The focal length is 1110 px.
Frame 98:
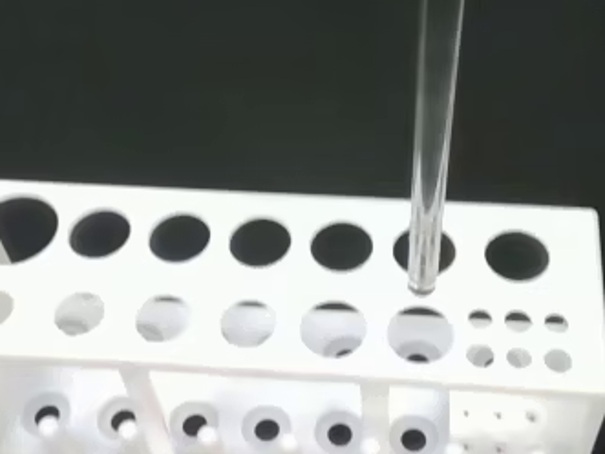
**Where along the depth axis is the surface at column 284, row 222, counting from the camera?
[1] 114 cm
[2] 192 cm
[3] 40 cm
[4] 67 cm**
3

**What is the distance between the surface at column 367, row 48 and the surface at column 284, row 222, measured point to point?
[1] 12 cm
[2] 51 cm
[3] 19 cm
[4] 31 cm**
3

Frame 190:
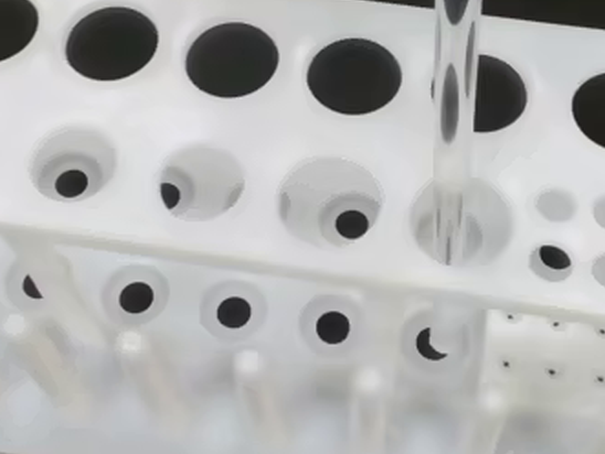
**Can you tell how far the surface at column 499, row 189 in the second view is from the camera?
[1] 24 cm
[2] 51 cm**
1

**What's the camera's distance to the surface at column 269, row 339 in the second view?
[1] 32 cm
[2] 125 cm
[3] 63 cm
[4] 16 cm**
1

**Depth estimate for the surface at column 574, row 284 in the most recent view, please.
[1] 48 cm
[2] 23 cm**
2

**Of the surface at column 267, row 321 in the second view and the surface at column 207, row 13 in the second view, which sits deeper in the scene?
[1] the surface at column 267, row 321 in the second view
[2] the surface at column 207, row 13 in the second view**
1

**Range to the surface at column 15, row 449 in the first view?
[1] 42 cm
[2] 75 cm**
1

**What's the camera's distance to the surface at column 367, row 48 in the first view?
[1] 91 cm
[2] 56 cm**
2

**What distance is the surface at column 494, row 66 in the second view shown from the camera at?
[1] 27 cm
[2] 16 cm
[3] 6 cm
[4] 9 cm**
1

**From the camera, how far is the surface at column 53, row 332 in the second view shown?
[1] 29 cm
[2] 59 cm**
1

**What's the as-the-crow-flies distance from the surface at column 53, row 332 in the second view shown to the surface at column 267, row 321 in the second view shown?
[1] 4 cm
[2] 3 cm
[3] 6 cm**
3

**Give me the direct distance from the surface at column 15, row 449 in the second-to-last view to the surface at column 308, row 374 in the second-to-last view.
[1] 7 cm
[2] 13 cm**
2

